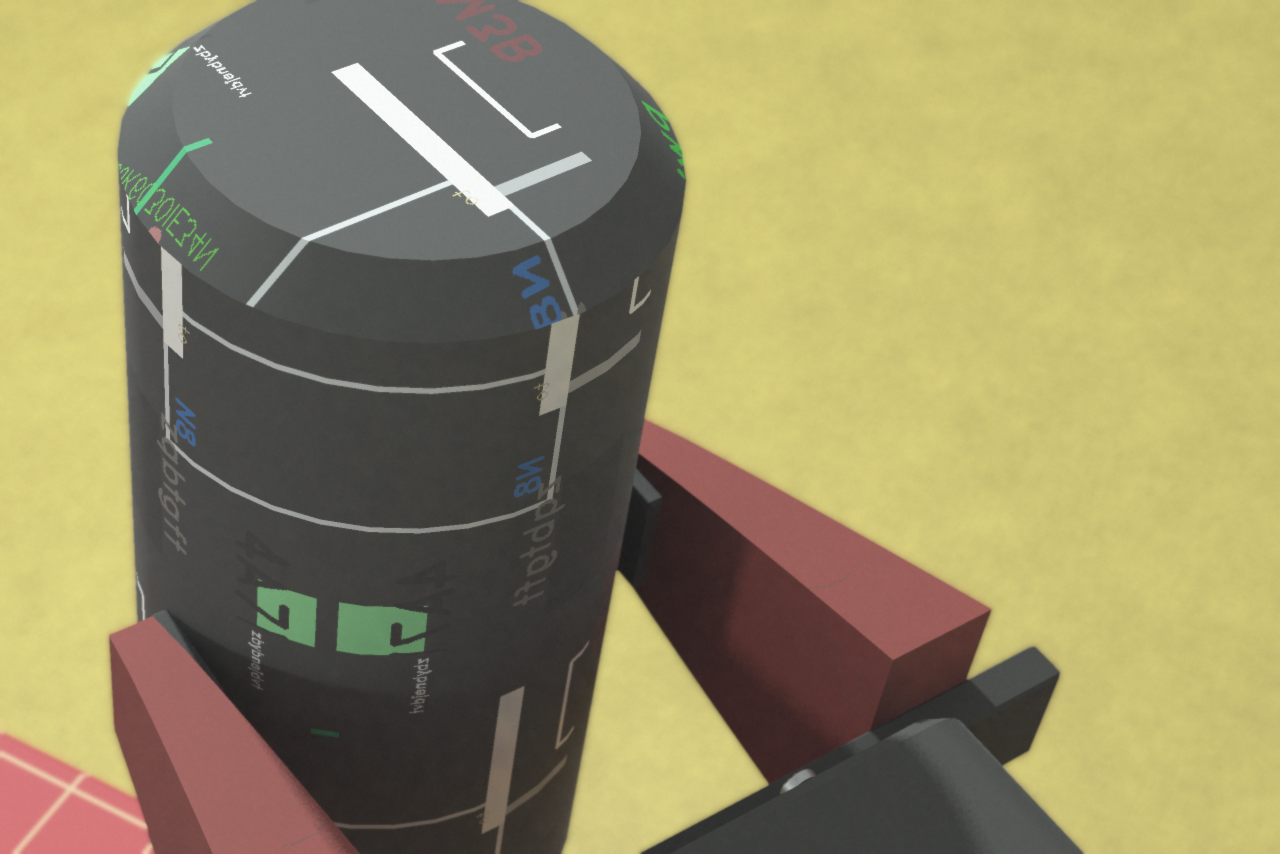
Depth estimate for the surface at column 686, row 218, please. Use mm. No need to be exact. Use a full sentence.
From the viewpoint of this photo, the surface at column 686, row 218 is 2065 mm away.

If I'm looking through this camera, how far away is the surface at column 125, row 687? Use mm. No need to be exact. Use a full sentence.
Relative to the camera, the surface at column 125, row 687 sits at a depth of 270 mm.

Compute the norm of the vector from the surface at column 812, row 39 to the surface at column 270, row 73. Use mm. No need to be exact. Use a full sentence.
The direct distance between the surface at column 812, row 39 and the surface at column 270, row 73 works out to 2033 mm.

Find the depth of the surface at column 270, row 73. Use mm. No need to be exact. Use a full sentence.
Looking through the camera, the surface at column 270, row 73 is about 249 mm away.

